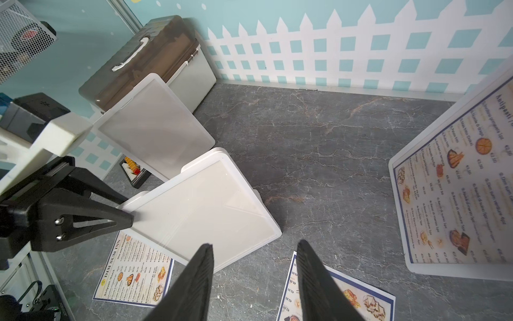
distance left right from fingers to the menu near (455, 178)?
(A) right: 22.7 centimetres
(B) left: 22.7 centimetres
(A)

How deep is the menu near (455, 178) relative to the fingertips, in the gripper's pointing direction?
(A) 10.9 centimetres
(B) 2.7 centimetres
(C) 22.0 centimetres
(D) 5.4 centimetres
(A)

